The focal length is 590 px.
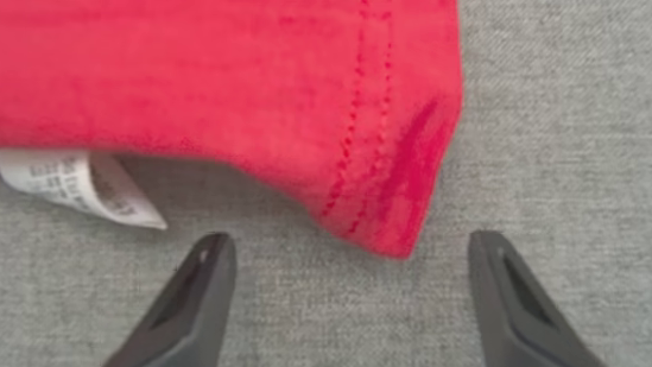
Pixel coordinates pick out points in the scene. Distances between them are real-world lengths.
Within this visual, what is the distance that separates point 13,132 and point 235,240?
0.045 m

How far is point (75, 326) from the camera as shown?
11.1 centimetres

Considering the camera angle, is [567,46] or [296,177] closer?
[296,177]

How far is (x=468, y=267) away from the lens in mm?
105

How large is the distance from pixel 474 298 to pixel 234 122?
2.02 inches

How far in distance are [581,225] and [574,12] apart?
46 millimetres

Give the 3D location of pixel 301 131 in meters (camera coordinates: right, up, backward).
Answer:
(-0.004, 0.009, -0.101)

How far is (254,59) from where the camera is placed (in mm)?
109

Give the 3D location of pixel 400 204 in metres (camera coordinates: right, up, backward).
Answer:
(0.013, -0.004, -0.103)

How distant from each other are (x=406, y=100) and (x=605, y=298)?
5.2 centimetres

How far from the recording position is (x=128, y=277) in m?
0.112

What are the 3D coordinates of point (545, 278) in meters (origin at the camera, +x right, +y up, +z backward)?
(0.041, -0.018, -0.108)

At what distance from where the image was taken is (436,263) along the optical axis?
0.109 m

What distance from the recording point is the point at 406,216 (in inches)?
4.06

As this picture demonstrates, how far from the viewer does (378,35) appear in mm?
109

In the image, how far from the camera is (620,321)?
105 millimetres

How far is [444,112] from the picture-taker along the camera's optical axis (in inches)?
4.08

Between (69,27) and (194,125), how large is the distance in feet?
0.118
